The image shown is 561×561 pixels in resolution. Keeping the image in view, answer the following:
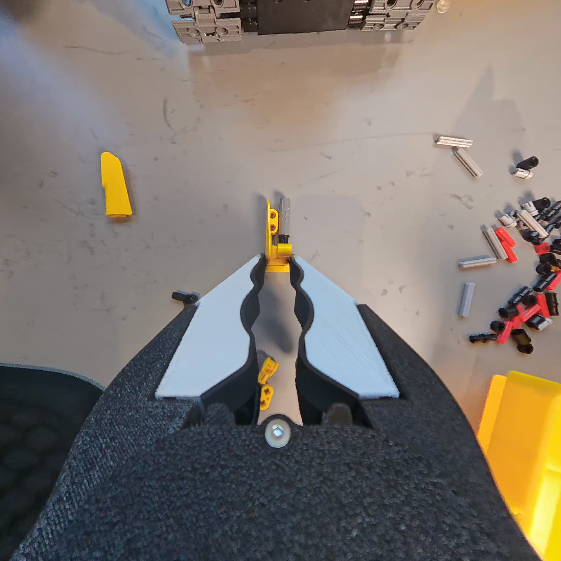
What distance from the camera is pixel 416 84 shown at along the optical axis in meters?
0.163

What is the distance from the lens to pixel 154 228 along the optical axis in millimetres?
154

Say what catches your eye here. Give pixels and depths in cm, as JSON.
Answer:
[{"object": "grey-black track assembly", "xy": [297, 18], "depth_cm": 14.0}, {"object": "small yellow brick assembly", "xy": [274, 233], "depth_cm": 15.1}]

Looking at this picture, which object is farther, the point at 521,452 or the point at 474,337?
the point at 474,337

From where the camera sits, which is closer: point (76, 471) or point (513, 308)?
point (76, 471)

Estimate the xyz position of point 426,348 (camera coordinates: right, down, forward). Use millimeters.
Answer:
(100, 46, 161)

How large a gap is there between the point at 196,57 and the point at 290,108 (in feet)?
0.229

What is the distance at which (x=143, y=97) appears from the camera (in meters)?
0.154

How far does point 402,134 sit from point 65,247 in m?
0.235

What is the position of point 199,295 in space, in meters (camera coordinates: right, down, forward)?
(-0.053, 0.010, 0.155)

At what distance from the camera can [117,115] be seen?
153 millimetres

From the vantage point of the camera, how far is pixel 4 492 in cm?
12.7

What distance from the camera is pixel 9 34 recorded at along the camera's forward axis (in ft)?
0.491

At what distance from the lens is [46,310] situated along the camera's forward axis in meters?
0.149

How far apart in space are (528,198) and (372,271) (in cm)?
12.4

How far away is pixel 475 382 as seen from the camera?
0.533 ft

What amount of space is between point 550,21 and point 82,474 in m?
0.346

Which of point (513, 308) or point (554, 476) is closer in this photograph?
point (554, 476)
